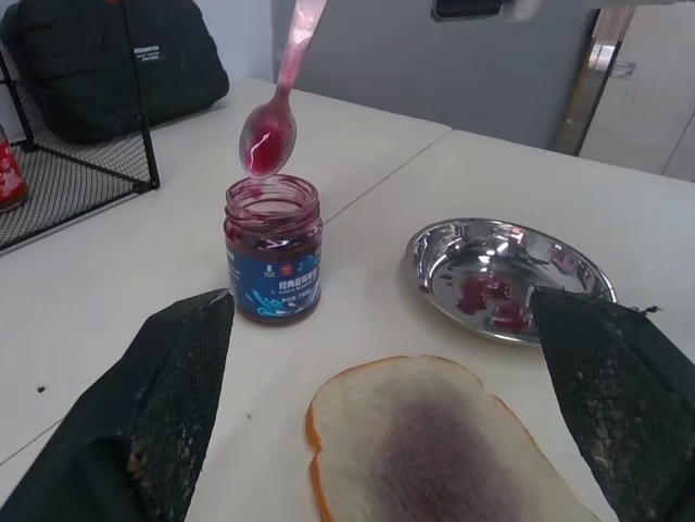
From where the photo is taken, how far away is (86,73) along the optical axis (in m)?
0.434

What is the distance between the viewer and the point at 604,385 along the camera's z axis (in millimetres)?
74

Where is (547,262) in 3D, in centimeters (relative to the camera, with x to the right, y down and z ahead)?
(14.9, -0.3, 32.0)

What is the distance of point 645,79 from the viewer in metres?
0.847

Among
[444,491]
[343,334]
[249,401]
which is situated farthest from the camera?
[343,334]

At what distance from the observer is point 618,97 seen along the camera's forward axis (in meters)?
0.881

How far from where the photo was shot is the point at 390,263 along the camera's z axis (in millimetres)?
327

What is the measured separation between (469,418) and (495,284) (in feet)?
0.425

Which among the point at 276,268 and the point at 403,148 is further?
the point at 403,148

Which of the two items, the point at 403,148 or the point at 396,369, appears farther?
the point at 403,148

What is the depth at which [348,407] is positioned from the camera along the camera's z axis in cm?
20.9

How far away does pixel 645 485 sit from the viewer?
64 millimetres

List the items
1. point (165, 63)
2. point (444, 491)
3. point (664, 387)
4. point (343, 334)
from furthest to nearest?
point (165, 63), point (343, 334), point (444, 491), point (664, 387)

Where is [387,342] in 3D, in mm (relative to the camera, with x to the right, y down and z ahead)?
(23, 45, 259)

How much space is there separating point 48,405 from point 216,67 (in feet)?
1.681

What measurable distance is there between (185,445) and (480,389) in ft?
0.603

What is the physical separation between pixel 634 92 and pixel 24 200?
1.040 meters

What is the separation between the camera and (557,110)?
905mm

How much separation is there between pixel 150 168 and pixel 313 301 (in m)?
0.226

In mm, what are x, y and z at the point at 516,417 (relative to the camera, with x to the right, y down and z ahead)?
(86, 77, 220)

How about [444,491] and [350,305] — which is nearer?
[444,491]

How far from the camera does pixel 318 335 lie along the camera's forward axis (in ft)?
0.851
